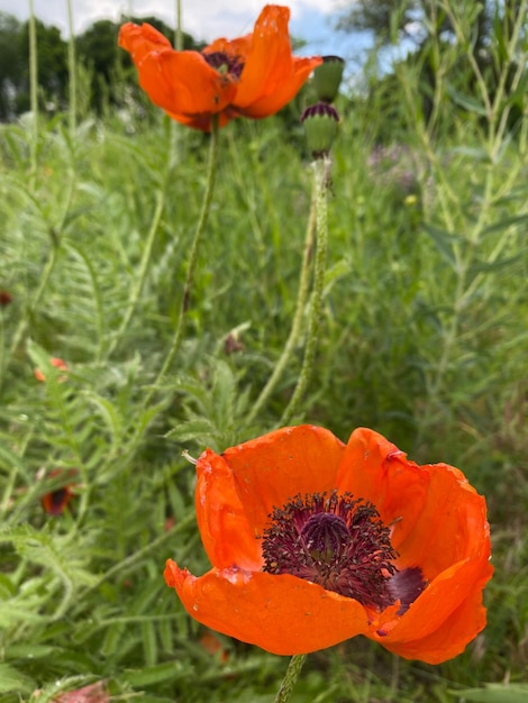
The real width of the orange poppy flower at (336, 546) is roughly 11.4 cm.
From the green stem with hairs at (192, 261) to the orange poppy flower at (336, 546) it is 17.2 cm.
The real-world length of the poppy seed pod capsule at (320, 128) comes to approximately 2.5 cm.
